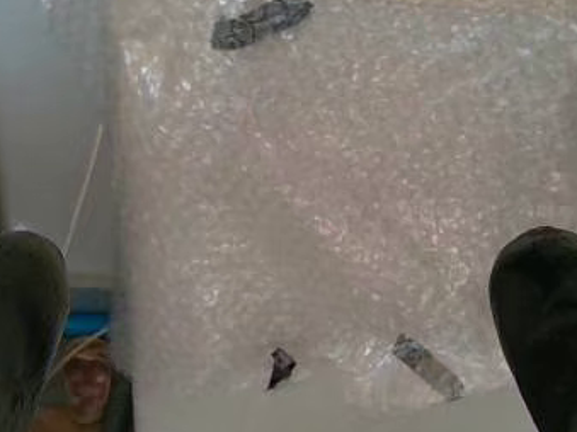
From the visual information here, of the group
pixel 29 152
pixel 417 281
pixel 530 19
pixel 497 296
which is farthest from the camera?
pixel 29 152

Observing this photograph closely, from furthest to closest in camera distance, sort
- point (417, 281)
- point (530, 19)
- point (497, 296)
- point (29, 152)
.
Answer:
1. point (29, 152)
2. point (417, 281)
3. point (530, 19)
4. point (497, 296)

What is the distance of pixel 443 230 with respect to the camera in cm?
39.2

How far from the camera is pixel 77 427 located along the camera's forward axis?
88.6 cm

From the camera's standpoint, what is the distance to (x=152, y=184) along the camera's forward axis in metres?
0.381

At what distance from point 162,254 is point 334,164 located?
0.113 m

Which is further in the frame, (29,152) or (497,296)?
(29,152)

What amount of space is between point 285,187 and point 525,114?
0.424 ft

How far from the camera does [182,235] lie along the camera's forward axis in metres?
0.394

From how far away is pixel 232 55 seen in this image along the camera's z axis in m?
0.348

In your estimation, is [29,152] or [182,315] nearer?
[182,315]

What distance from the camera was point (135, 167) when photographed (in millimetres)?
377

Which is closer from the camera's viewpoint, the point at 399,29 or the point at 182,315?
the point at 399,29

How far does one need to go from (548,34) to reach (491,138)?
5.7 centimetres

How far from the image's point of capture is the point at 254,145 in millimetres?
369

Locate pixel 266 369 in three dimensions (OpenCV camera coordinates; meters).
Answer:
(-0.014, 0.098, 0.439)

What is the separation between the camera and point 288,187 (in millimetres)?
380

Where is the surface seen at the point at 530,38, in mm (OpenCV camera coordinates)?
(116, -86, 342)

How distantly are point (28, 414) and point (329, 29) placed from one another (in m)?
0.286

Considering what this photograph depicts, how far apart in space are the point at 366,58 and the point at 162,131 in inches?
4.44

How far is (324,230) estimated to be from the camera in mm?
391

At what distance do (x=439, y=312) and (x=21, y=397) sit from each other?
36.0cm

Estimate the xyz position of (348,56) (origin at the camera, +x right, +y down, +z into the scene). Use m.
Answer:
(0.029, -0.079, 0.347)
